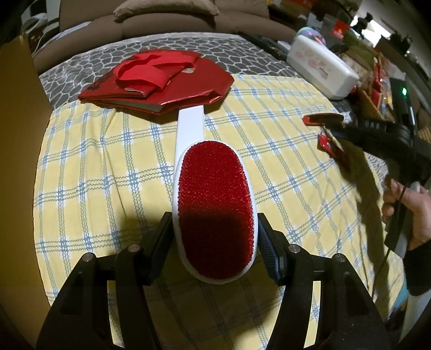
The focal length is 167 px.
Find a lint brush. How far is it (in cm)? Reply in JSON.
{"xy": [213, 188], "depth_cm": 11.1}
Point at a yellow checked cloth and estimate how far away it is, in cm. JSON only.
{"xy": [94, 175], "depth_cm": 12.0}
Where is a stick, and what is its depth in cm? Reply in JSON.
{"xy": [321, 119], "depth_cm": 20.3}
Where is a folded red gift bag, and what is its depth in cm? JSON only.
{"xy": [162, 78], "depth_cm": 14.0}
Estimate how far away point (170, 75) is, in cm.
15.7
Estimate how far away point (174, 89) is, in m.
0.15
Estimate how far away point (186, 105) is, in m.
0.15
